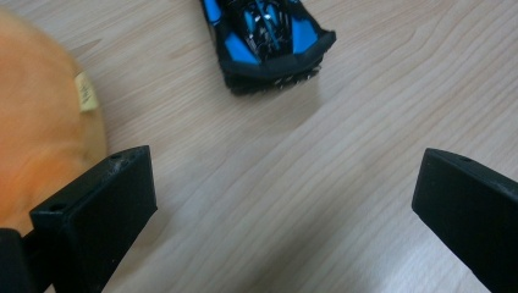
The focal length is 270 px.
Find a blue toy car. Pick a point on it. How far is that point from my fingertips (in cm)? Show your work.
Where the fingertips would meet: pixel (281, 164), depth ≈ 11.4 cm
Blue toy car: pixel (265, 42), depth ≈ 15.5 cm
Ahead = object depth - fingertip depth = 15.5 - 11.4 = 4.1 cm
Right of the fingertips ≈ -0.6 cm
Down from the fingertips ≈ -6.9 cm
Straight-line distance = √(ahead² + right² + down²) = √(4.1² + (-0.6)² + (-6.9)²) = 8.0 cm
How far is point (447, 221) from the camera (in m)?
0.077
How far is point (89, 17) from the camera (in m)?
0.219
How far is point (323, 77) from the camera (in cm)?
17.7
